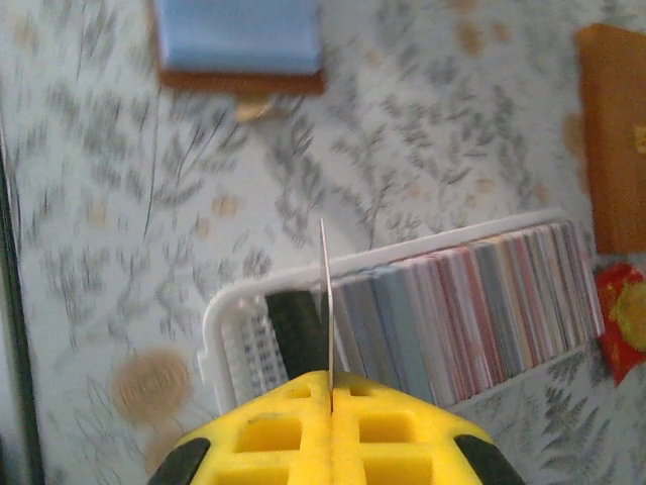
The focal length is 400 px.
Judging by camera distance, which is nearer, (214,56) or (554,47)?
(214,56)

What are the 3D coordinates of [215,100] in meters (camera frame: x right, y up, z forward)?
(-0.066, 0.085, 0.235)

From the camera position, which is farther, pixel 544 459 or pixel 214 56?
pixel 544 459

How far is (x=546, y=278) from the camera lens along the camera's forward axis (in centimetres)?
25.4

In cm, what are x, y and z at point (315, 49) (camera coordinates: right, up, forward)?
(-0.7, 12.5, 25.4)

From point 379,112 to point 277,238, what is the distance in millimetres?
118

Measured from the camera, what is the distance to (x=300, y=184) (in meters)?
0.252

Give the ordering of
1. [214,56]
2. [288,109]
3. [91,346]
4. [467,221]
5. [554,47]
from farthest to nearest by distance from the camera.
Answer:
[554,47] > [467,221] > [288,109] > [214,56] > [91,346]

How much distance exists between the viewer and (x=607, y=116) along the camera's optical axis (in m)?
0.353

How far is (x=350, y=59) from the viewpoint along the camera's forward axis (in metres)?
0.272

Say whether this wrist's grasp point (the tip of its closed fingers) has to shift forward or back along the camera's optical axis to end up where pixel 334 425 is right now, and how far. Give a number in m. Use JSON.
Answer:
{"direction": "back", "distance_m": 0.026}

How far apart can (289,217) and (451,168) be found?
137mm

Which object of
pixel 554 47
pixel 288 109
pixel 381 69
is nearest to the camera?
pixel 288 109

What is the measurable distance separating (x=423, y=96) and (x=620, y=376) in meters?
0.295

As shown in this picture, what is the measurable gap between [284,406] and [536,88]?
370 millimetres

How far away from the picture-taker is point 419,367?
0.694 feet

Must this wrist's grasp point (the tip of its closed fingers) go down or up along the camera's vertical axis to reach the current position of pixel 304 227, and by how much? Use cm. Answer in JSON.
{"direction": "up", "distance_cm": 4.5}

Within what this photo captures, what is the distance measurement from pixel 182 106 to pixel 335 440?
215 mm

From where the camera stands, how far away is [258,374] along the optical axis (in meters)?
0.227

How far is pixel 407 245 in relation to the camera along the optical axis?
23.3cm

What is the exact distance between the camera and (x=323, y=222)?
0.839 feet

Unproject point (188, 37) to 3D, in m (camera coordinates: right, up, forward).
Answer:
(-0.078, 0.115, 0.220)

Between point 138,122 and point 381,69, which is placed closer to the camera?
point 138,122

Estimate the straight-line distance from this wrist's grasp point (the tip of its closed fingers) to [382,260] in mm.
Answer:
137

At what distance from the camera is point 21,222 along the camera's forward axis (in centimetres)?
19.4

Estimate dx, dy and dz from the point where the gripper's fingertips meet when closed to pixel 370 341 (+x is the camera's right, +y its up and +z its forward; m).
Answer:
(0.022, -0.015, 0.108)
